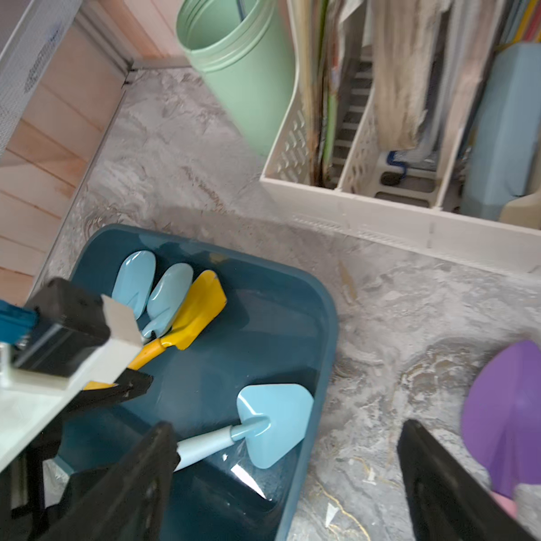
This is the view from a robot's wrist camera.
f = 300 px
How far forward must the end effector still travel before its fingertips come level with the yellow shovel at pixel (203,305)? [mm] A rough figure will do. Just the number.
231

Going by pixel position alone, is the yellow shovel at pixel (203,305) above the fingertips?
yes

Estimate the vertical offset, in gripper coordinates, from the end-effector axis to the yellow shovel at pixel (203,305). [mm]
105 down

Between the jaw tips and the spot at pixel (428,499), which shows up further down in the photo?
the spot at pixel (428,499)

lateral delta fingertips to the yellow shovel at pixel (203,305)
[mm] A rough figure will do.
104 to the left

